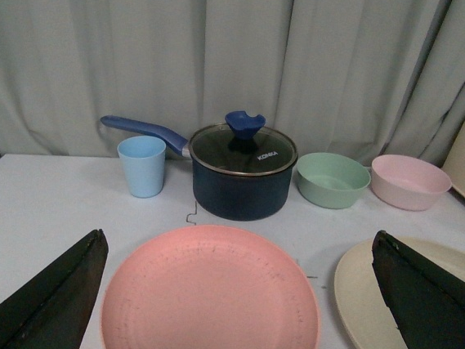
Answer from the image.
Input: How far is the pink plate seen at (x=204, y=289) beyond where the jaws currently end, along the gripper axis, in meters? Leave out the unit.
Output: 0.18
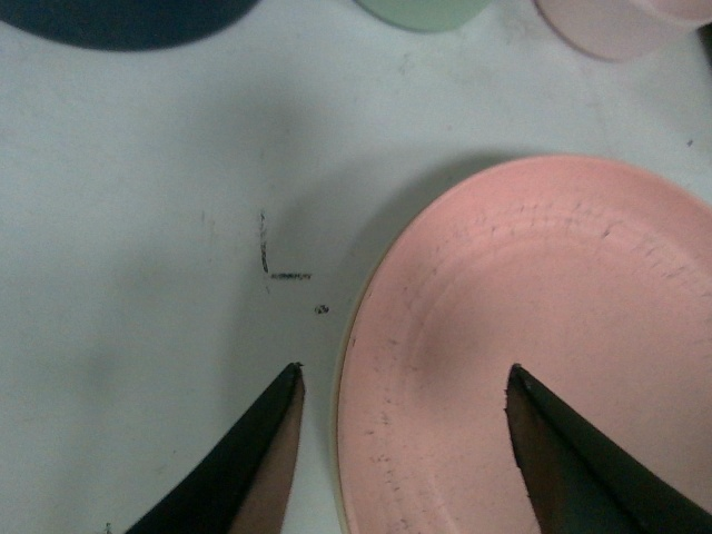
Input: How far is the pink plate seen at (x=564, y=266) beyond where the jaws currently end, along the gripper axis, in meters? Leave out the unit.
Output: 0.10
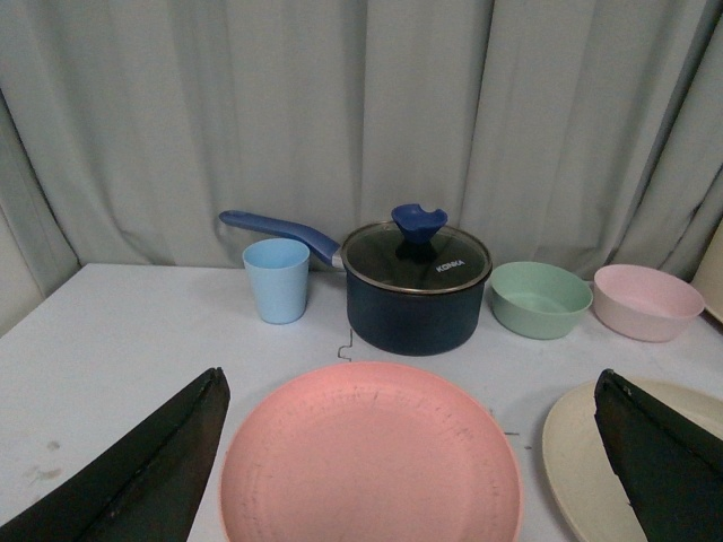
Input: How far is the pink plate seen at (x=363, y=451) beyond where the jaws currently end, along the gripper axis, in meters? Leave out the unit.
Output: 0.18
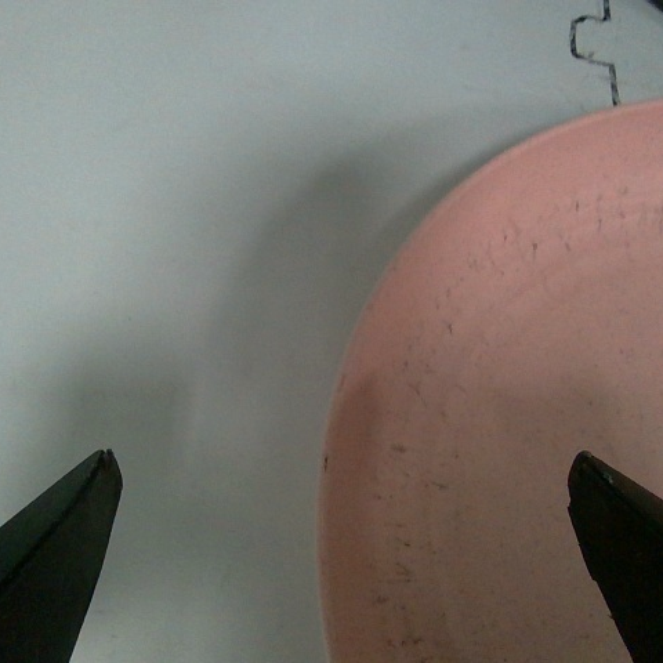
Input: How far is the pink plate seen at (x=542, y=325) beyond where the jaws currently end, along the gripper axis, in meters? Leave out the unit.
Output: 0.06
